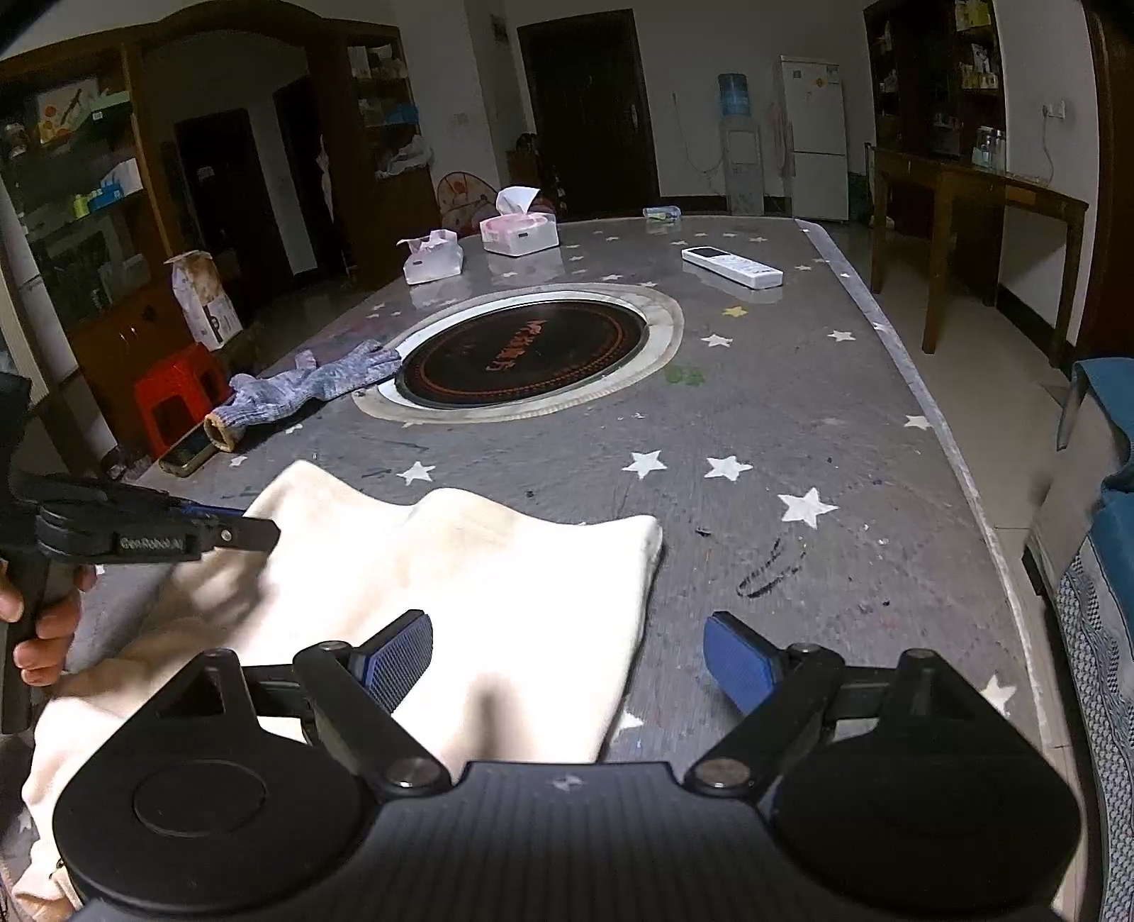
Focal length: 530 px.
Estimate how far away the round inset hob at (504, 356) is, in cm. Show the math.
Physical size ≈ 23.9 cm
Opposite edges: (397, 382), (646, 323)
Size in pixels = √((646 - 397)² + (382 - 323)²) = 256 px
Depth = focal length × physical size / size in pixels = 530 × 23.9 / 256 = 49.5 cm
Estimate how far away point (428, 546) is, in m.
0.251
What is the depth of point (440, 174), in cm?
365.1
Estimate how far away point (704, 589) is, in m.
0.224
